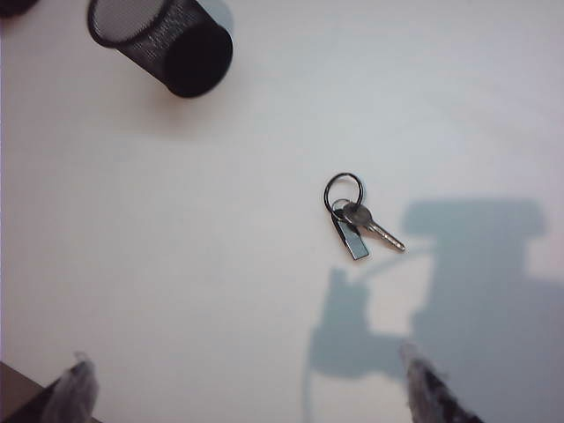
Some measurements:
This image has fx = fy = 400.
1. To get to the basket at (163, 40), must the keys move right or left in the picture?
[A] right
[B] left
B
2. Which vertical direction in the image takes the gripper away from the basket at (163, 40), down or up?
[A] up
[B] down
B
